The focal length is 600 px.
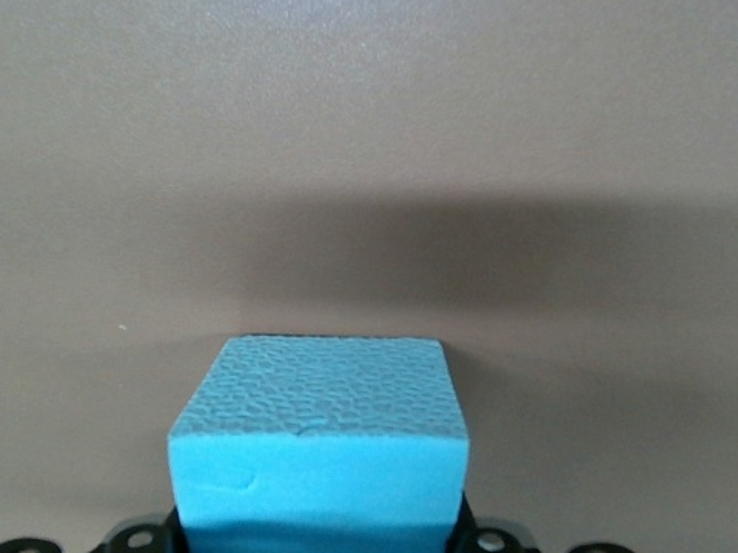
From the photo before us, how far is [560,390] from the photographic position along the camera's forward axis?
17.6 centimetres

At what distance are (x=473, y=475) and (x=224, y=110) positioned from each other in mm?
131

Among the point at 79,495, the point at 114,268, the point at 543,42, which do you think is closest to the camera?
the point at 543,42

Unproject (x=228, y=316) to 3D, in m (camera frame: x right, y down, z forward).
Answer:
(-0.042, 0.012, 0.178)

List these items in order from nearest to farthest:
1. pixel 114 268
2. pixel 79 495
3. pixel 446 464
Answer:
pixel 446 464, pixel 114 268, pixel 79 495

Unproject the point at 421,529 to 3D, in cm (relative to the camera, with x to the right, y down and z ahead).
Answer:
(1.0, 5.0, 11.7)

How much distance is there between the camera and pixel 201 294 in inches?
6.95

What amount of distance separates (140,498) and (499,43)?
0.585ft

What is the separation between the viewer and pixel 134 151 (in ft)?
0.55

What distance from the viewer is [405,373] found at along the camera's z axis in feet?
0.47

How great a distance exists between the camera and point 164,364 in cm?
18.4

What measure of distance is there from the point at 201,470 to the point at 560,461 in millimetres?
115

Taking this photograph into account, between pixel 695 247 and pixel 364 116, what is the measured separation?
0.319 ft

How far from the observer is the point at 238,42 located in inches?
6.17

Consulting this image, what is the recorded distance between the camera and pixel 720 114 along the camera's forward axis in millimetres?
152

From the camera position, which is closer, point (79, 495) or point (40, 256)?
point (40, 256)

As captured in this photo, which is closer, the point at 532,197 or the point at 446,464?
the point at 446,464

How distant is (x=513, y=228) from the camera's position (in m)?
0.17

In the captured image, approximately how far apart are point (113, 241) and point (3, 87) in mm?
51

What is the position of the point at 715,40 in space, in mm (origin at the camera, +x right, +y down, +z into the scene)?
(88, -60, 148)

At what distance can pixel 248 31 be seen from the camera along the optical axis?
0.16 metres

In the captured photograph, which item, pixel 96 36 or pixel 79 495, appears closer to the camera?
pixel 96 36

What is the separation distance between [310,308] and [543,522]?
10.1 centimetres
